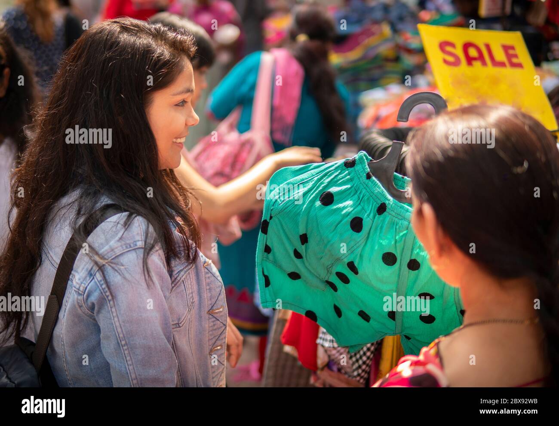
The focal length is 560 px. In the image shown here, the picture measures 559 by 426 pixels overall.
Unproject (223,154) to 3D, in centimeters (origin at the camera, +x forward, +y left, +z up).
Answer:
(248, 24, 25)

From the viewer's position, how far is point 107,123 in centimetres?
122

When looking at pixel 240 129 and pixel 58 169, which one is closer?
pixel 58 169

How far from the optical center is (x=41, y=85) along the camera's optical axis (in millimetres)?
3072

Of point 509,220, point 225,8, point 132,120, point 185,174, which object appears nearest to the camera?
point 509,220

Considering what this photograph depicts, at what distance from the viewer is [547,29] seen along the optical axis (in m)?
2.86

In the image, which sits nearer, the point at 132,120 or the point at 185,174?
the point at 132,120

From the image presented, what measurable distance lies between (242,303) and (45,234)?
1.72 meters

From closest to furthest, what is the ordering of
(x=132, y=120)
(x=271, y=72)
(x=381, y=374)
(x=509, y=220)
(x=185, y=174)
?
1. (x=509, y=220)
2. (x=132, y=120)
3. (x=381, y=374)
4. (x=185, y=174)
5. (x=271, y=72)

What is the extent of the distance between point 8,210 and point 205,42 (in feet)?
3.76

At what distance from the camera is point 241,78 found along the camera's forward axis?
281 centimetres

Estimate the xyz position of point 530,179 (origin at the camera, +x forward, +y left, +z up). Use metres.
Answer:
(0.92, -0.41, 0.05)

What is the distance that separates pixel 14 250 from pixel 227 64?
362 cm

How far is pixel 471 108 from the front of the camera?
0.99m

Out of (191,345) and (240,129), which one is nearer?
(191,345)

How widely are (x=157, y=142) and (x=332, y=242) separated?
0.47m

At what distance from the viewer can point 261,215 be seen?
2537 millimetres

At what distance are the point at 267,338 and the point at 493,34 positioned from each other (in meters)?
1.81

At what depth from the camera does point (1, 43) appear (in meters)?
1.98

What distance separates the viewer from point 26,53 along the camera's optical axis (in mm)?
2293

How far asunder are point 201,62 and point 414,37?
2.64m

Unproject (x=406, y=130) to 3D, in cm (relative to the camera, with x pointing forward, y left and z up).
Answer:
(175, -39, 26)

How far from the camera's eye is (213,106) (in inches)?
115
